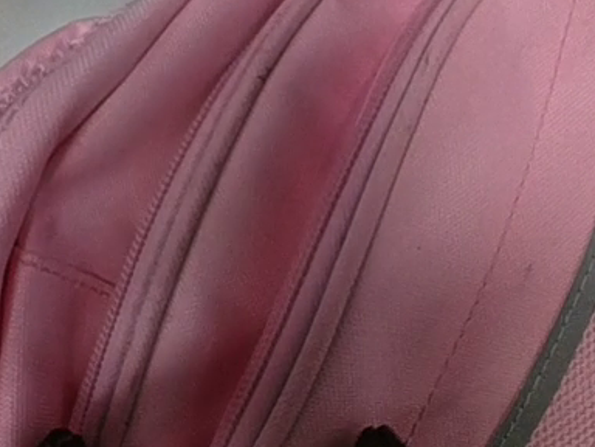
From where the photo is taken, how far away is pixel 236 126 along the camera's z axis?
3.80 inches

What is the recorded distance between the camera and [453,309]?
99 mm

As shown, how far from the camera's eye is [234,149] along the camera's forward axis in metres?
0.096

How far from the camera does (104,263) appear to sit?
0.314ft

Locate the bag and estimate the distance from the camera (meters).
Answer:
(361, 199), 0.096 meters

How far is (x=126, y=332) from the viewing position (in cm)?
8.9

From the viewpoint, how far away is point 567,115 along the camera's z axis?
108 mm

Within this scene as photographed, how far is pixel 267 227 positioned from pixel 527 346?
5.8cm

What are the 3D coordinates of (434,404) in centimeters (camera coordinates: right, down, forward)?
(2.7, 3.4, 9.6)

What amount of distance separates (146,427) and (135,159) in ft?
0.165

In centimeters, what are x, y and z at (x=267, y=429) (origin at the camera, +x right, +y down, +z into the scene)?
(-0.4, 3.5, 8.7)

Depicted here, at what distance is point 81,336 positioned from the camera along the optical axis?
0.304ft

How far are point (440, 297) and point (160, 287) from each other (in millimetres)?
51

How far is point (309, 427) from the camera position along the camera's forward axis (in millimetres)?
89

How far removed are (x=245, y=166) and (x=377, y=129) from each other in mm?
26
